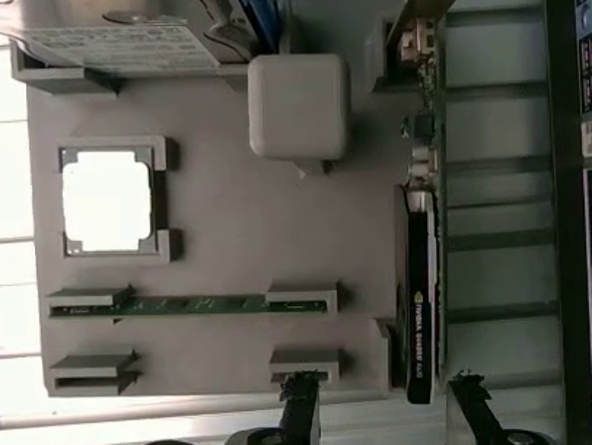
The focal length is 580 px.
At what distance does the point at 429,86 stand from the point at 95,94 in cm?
17.5

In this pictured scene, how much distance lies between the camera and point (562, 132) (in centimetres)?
28.1

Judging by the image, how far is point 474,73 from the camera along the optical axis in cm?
29.8

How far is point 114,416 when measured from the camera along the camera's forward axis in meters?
0.327

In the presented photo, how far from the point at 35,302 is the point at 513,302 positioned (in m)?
0.261

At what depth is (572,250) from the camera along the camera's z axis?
11.24 inches

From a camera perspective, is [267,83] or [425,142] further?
[425,142]

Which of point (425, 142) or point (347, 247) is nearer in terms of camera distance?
point (425, 142)

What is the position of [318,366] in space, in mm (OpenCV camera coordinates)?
(12, 72, 286)

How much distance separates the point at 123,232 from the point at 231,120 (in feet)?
0.259

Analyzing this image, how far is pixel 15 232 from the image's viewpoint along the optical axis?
1.062ft

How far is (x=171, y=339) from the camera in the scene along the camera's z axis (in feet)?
1.028

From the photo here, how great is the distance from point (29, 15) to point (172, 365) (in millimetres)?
188

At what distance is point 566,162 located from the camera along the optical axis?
282 millimetres

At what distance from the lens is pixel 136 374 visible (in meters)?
0.315

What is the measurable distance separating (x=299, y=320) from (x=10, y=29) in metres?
0.185

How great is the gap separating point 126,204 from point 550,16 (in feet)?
0.764

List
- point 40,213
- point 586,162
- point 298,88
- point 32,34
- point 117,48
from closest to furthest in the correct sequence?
point 298,88 → point 32,34 → point 117,48 → point 586,162 → point 40,213

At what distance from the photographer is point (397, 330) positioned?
264 mm

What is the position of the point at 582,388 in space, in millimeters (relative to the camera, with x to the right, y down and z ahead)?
(152, 88, 289)

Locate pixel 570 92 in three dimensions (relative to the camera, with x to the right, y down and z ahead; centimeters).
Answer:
(13.9, -6.6, 27.9)

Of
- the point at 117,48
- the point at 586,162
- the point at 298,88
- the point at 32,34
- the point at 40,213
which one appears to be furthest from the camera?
the point at 40,213

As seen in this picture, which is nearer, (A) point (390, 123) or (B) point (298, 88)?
(B) point (298, 88)
